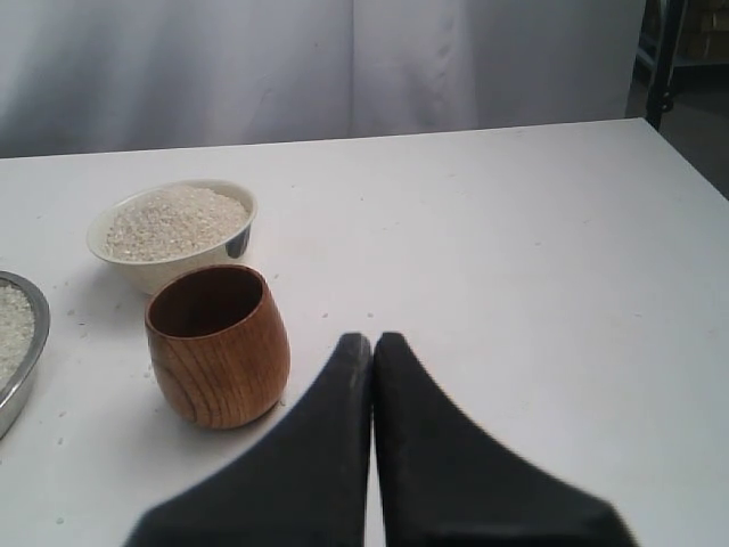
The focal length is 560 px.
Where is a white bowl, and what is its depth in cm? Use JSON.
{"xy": [148, 276], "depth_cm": 39.8}
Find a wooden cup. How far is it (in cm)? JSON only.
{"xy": [242, 350], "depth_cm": 29.4}
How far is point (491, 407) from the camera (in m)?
0.330
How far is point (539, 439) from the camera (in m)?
0.310
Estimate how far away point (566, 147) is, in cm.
60.9
